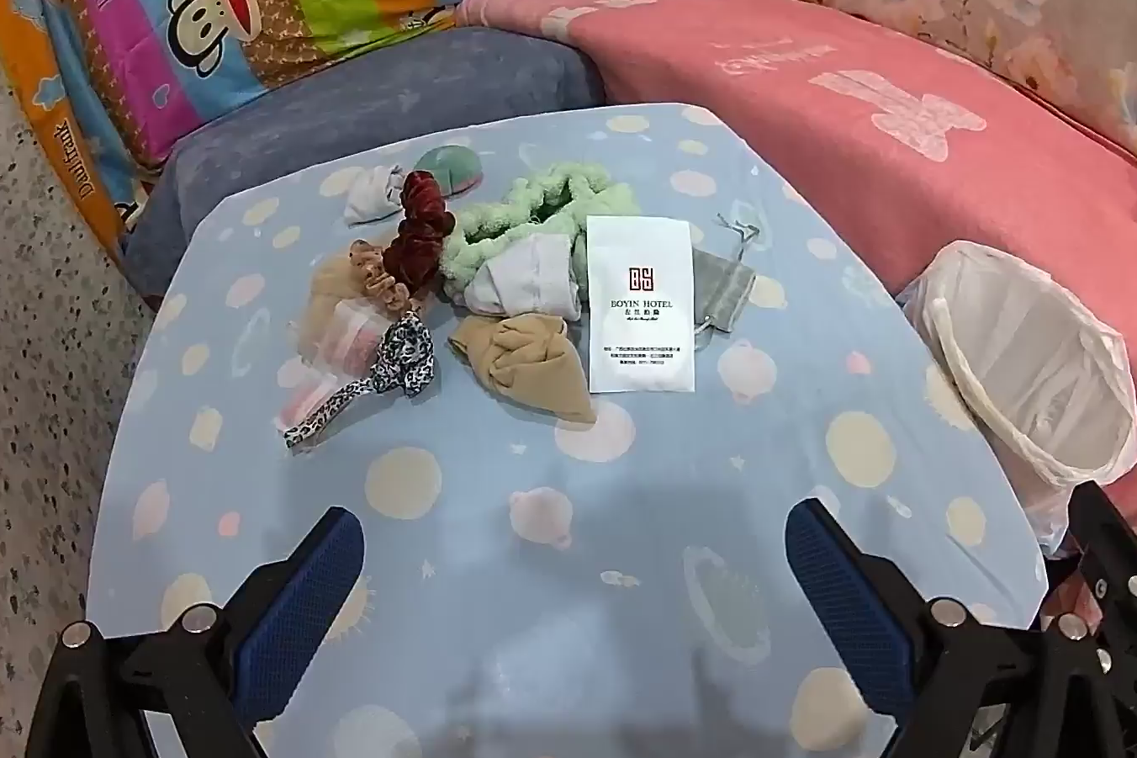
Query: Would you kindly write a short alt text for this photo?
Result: Two blue-padded gripper jaws face a cluster of hair accessories, folded fabrics and a hotel packet on a pastel-patterned tabletop.
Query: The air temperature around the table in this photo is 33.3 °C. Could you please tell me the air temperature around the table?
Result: The air temperature around the table is 33.3 °C.
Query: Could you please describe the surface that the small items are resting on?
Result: They are resting on a table covered with a light blue cloth patterned with planets, stars and dots.
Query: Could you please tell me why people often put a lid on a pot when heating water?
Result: A lid keeps heat and steam in, so the water boils faster.
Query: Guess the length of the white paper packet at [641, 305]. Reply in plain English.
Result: My estimate is 11.2 cm.
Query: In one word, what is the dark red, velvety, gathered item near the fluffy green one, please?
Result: Scrunchie
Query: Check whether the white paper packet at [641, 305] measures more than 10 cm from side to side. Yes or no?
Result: No.
